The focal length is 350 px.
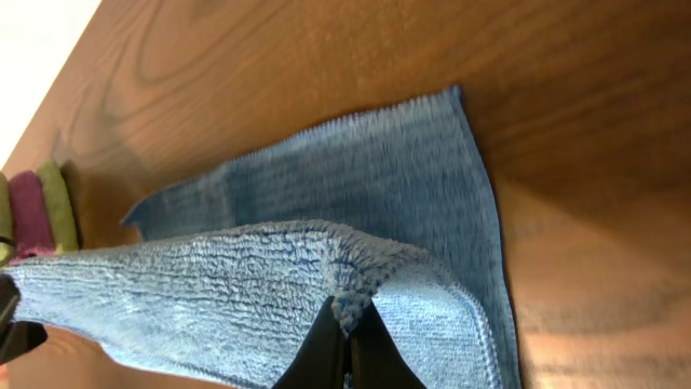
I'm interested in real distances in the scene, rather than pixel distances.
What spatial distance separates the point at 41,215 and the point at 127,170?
7.43 inches

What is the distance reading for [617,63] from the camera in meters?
0.107

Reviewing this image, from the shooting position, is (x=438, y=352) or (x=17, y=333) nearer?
(x=438, y=352)

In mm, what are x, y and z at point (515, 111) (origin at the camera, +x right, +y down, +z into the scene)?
(62, -29, 125)

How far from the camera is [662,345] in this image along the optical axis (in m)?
0.104

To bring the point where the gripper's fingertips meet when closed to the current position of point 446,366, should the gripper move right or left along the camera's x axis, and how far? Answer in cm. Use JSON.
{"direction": "right", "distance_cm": 4.3}

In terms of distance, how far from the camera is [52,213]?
420 millimetres

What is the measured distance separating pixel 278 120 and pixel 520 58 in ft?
0.412

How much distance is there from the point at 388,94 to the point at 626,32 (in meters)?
0.083

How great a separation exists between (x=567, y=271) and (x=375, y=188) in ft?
0.261

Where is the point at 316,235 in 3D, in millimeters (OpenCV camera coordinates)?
(-9, 15, 124)

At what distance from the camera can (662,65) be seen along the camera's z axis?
101 millimetres

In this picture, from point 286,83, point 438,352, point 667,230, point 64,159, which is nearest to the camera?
point 667,230

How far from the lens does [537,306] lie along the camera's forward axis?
12.4 cm

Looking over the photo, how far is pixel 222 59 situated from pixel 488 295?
0.677 ft

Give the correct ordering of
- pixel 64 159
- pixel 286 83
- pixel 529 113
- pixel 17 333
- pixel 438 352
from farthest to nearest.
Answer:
pixel 64 159 > pixel 17 333 > pixel 286 83 > pixel 438 352 > pixel 529 113

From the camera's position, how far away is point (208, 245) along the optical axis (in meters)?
0.164

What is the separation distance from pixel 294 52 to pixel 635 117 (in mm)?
152

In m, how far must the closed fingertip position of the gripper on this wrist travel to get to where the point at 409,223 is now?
0.066

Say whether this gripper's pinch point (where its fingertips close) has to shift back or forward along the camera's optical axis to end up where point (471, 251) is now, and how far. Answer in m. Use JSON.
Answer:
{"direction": "forward", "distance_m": 0.040}

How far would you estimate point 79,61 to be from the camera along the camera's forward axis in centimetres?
38.7

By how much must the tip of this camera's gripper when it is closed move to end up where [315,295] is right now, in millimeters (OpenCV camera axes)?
(-10, 4, 37)

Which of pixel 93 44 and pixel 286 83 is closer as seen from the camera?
pixel 286 83

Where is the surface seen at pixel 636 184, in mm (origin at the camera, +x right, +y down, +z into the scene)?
(90, -3, 105)

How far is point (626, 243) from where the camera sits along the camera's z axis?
108 mm

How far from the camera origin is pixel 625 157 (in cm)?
10.7

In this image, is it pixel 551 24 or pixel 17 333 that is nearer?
pixel 551 24
